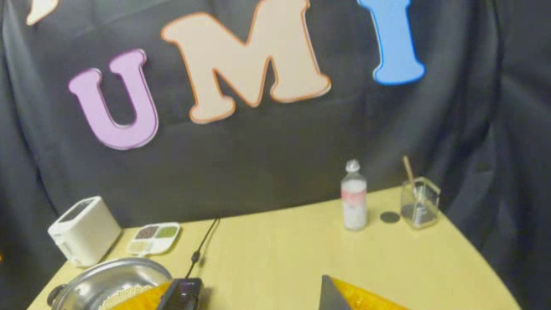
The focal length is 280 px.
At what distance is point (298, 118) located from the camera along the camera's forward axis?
0.692 m

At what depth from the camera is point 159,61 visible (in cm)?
61.2

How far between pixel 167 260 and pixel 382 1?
0.973m

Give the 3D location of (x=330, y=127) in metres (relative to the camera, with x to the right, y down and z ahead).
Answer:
(0.146, -0.083, 0.705)

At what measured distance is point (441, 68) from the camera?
0.638 m

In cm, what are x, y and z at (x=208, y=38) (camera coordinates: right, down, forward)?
(-15.8, -33.1, 60.0)

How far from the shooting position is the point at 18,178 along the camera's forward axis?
616 mm

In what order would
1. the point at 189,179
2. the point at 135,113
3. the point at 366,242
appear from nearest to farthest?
1. the point at 366,242
2. the point at 135,113
3. the point at 189,179

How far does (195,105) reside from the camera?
26.12 inches

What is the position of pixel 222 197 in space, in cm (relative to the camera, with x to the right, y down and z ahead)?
(-15.4, 14.1, 77.1)

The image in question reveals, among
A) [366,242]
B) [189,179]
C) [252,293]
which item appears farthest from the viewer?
[189,179]

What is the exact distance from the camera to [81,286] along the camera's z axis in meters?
0.386

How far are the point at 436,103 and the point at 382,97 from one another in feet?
0.597

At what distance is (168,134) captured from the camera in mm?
687

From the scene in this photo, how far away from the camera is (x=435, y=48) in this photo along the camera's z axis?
0.619 metres

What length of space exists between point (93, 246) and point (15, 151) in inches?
19.05

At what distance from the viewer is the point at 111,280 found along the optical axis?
0.441 meters

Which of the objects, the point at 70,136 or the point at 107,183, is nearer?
the point at 70,136

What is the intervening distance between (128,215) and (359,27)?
94.0cm

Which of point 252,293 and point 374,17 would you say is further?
point 374,17

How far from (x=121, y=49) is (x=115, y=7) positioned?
150 mm

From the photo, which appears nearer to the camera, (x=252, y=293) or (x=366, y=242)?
(x=252, y=293)

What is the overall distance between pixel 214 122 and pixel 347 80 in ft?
1.205
